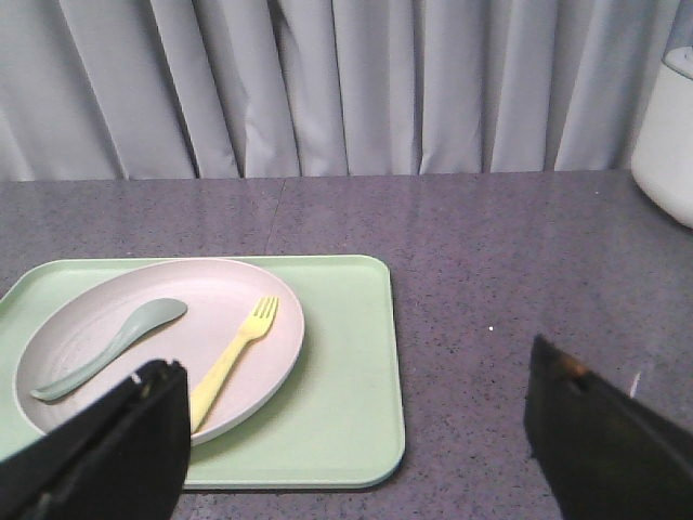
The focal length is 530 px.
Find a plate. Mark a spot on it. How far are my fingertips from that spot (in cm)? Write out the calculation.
Where the fingertips would meet: at (356, 393), depth: about 11.7 cm
Plate: at (220, 289), depth: about 52.0 cm
Ahead = object depth - fingertip depth = 52.0 - 11.7 = 40.3 cm
Right of the fingertips: about -12.3 cm
Down from the fingertips: about 0.9 cm
Total distance = sqrt(ahead^2 + right^2 + down^2) = sqrt(40.3^2 + (-12.3)^2 + 0.9^2) = 42.1 cm
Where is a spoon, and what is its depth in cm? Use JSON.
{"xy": [159, 311], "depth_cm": 48.7}
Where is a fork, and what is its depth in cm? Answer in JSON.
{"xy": [253, 329], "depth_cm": 47.4}
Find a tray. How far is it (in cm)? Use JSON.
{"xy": [328, 430], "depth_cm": 39.0}
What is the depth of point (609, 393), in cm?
9.1
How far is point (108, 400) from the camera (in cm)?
9.3
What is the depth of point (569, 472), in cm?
9.7
